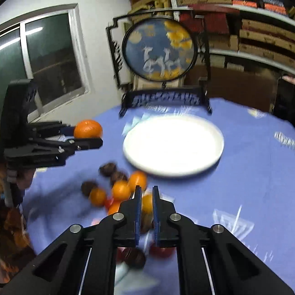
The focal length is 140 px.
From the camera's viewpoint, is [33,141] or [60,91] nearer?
[33,141]

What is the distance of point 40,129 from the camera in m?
0.17

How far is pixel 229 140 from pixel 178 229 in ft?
1.23

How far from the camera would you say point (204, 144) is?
0.35 meters

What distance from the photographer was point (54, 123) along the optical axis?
0.21 m

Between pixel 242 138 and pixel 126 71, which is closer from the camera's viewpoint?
pixel 242 138

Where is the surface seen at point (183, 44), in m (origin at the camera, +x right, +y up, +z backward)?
(0.138, 0.401, -0.423)

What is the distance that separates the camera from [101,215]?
0.758 ft

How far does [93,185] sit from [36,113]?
1253 millimetres

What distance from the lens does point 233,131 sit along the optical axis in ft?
1.30

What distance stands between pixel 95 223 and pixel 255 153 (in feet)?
1.36

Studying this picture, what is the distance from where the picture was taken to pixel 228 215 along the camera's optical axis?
0.639 feet

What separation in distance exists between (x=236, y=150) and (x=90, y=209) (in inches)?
15.00

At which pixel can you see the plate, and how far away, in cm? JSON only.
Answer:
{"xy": [203, 168], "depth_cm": 25.0}

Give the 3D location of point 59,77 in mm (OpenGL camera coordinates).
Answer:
(-877, 723, -1075)

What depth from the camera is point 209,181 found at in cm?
26.4

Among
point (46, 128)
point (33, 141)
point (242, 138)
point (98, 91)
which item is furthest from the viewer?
point (98, 91)

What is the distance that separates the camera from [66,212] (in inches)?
9.36
